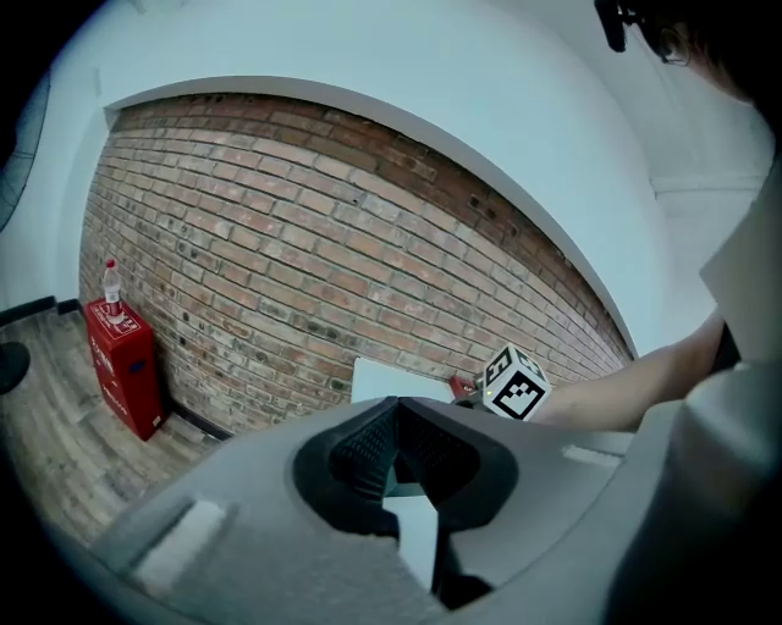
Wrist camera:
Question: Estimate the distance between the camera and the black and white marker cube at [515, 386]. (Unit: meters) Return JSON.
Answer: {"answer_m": 0.187}

